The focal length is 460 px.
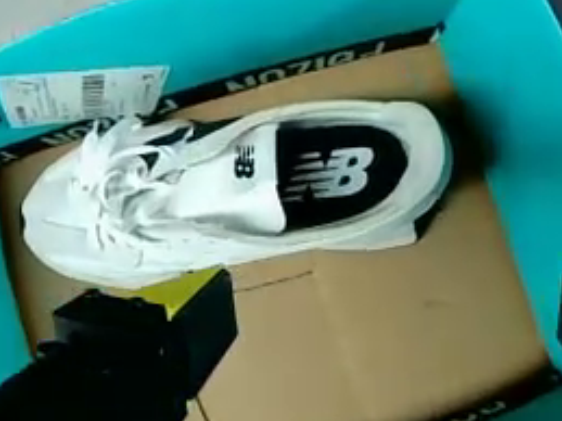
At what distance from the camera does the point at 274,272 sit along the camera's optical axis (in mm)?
318

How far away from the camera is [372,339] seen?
0.307 metres

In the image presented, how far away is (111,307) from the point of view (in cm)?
9.1

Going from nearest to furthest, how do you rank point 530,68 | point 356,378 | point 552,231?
point 530,68 → point 552,231 → point 356,378

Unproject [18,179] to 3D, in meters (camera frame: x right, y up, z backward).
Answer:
(-0.226, 0.012, -0.344)

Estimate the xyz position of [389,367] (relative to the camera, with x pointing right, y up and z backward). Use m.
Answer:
(0.070, -0.113, -0.304)

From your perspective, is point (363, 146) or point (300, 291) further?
point (300, 291)

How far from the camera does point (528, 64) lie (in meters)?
0.192

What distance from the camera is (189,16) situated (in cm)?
20.6

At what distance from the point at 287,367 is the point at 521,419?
0.527 feet

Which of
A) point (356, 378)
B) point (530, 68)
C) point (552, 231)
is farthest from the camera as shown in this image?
point (356, 378)

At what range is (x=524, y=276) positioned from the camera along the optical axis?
0.946 ft

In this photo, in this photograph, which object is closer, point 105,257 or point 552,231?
point 552,231

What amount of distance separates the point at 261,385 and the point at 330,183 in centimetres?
15.6

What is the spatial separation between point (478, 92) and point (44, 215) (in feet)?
0.980

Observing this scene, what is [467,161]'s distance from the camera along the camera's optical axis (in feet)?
0.997

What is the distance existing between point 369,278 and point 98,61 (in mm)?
219

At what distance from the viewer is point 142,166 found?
9.69 inches

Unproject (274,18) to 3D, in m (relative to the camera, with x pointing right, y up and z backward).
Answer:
(-0.006, 0.100, -0.226)

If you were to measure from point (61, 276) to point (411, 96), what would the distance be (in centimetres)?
30.7

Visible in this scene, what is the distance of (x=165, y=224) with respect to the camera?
0.231m

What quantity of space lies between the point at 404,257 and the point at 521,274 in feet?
0.285

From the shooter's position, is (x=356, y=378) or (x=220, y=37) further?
(x=356, y=378)
